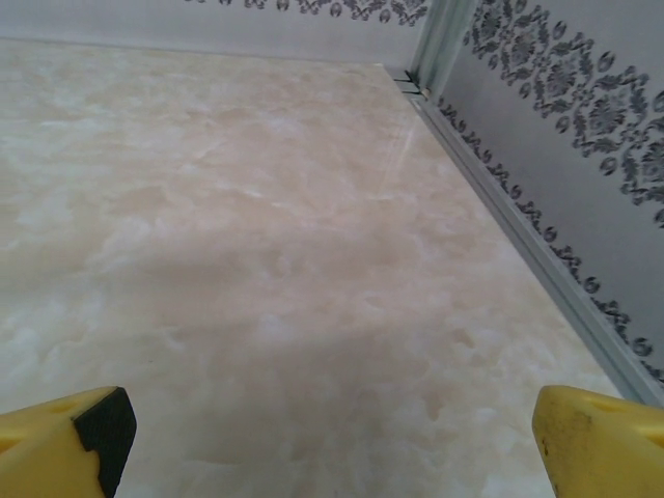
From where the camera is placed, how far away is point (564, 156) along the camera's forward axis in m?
0.356

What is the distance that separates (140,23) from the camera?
0.410 m

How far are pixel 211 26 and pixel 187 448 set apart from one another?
16.45 inches

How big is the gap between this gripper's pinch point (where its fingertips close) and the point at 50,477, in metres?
0.054

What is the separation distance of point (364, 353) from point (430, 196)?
0.154 m

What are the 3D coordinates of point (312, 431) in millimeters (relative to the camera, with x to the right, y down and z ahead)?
(-9, 80, 183)

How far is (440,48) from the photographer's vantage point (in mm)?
487

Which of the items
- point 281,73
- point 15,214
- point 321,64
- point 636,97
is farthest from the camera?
point 321,64

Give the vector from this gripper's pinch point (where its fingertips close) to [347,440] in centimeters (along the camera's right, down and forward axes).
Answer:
(0.6, 4.9, 9.0)

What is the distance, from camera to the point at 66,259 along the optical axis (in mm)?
218

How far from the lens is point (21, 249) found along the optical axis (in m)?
0.217

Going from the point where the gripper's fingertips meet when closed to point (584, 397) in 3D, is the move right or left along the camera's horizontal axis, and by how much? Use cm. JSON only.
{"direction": "right", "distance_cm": 5.0}

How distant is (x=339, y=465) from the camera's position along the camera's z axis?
0.176 meters

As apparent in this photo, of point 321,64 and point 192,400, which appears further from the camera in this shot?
point 321,64

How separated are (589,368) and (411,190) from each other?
0.169 metres

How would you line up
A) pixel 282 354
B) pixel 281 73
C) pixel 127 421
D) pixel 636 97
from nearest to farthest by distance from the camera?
pixel 127 421 → pixel 282 354 → pixel 636 97 → pixel 281 73

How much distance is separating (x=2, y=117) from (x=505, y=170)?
0.437 m

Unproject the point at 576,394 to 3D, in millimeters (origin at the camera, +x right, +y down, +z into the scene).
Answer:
(49, 29, 82)

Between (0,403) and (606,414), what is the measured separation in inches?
8.32

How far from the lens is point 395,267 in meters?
0.261

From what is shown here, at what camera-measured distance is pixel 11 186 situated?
0.245 m

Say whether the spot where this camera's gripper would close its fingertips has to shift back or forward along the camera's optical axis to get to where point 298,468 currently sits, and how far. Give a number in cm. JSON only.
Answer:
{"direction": "forward", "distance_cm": 7.8}

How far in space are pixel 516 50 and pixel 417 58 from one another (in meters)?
0.142

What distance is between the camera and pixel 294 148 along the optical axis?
1.075 ft

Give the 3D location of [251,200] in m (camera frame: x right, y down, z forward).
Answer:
(-0.055, -0.036, 0.277)

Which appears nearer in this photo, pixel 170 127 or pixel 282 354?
pixel 282 354
